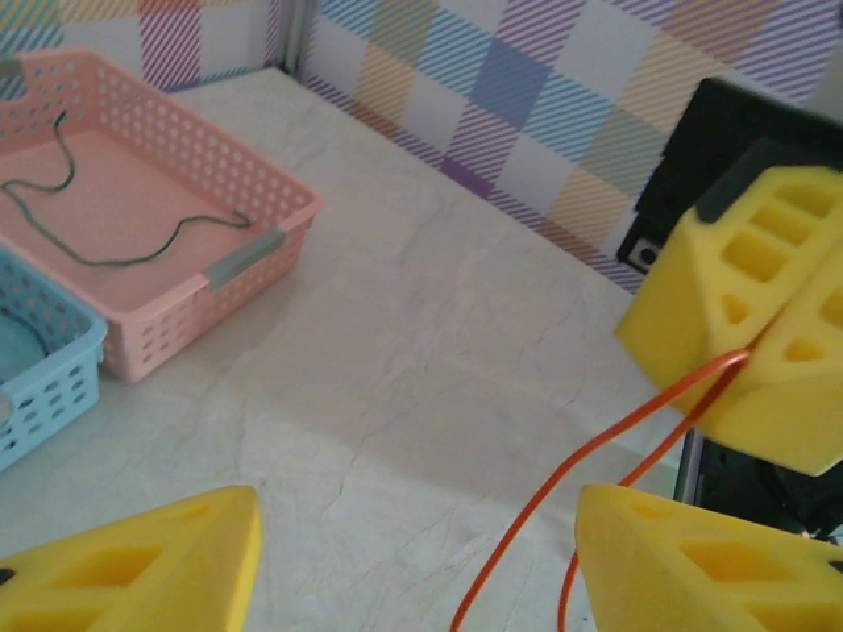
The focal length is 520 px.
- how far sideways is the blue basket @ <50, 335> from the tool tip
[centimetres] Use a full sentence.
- Lining my fingers up with the blue basket @ <50, 335> takes a sideways move of 24.0 centimetres left.
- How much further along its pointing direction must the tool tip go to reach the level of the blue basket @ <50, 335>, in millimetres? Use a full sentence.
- Along where the gripper points, the separation between its tips and the blue basket @ <50, 335> is 232 millimetres.
